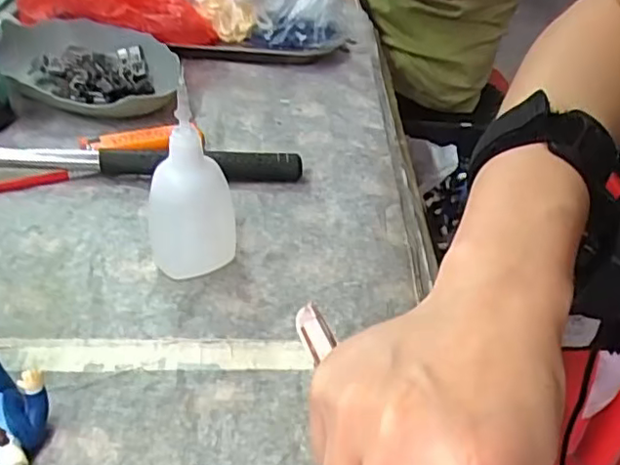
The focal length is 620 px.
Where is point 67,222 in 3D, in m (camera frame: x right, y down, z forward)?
(-0.143, -0.006, 0.389)

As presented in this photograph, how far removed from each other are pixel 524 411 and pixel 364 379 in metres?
0.04

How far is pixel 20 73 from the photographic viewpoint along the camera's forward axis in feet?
1.77

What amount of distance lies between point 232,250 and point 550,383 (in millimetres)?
220

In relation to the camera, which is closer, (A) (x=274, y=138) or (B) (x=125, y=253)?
(B) (x=125, y=253)

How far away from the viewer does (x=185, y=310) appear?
1.078 feet

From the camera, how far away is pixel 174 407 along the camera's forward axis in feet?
0.91

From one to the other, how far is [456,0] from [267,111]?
0.68 metres

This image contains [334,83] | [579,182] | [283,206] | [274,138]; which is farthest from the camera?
[334,83]

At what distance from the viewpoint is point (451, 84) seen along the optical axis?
1.20m

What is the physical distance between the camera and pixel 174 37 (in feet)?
1.90

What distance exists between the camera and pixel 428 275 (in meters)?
0.38

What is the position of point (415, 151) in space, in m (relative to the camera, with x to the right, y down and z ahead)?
(0.167, -0.126, 0.972)

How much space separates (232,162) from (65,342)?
164 mm

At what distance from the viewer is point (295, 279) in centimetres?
35.2

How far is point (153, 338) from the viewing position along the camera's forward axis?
0.31 m

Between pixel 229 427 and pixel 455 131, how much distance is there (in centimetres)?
84.6

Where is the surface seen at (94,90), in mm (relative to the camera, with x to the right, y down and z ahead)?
(-168, -111, 517)

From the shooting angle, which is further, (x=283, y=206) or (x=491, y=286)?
(x=283, y=206)

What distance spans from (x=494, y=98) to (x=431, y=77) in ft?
0.68

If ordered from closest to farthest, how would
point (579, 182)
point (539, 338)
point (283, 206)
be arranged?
1. point (539, 338)
2. point (579, 182)
3. point (283, 206)

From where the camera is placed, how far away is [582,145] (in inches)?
9.91

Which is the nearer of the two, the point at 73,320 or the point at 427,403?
the point at 427,403
